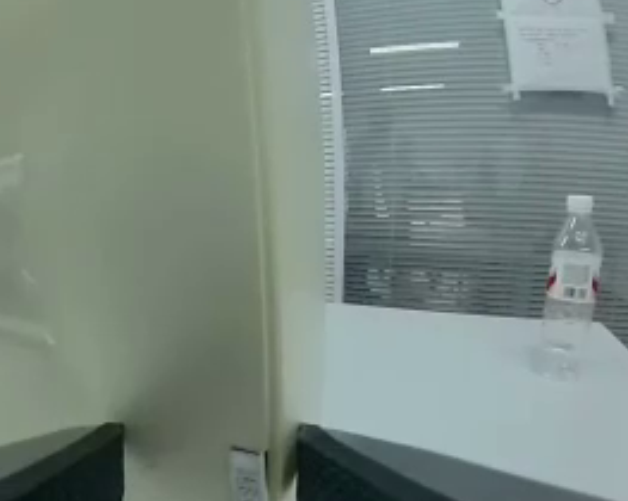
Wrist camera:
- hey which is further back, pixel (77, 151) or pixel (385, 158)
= pixel (385, 158)
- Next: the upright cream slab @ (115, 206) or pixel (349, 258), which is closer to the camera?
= upright cream slab @ (115, 206)
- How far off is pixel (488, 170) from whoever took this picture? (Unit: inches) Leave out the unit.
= 41.5
